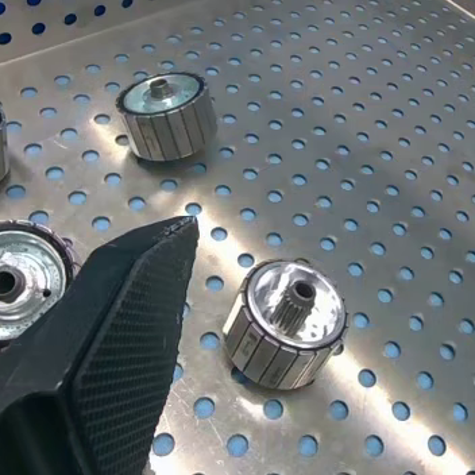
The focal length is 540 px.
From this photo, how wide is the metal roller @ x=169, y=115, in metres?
0.037
